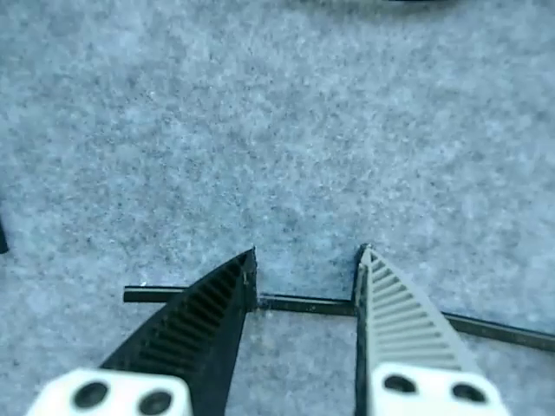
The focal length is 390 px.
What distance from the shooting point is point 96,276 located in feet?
0.465

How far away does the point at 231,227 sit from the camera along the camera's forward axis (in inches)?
5.19

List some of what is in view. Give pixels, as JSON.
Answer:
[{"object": "thin black cable", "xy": [494, 328]}]

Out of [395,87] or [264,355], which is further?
[264,355]

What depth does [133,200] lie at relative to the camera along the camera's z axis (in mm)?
134

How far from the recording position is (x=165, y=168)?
0.130 m

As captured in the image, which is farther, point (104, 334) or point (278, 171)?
point (104, 334)

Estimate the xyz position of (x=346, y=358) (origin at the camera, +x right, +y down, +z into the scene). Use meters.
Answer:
(0.024, 0.052, 0.135)

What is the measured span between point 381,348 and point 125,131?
10.1 centimetres

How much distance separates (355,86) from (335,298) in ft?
0.226

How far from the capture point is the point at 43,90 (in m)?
0.129

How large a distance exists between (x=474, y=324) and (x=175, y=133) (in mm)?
114

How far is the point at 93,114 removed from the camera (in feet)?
0.422

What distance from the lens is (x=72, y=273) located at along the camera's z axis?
0.468 ft

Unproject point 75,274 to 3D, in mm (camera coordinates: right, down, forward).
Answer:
(-73, 24, 143)

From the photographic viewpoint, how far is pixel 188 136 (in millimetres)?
127

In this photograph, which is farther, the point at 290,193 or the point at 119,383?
the point at 290,193

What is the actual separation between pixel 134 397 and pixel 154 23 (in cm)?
10.3
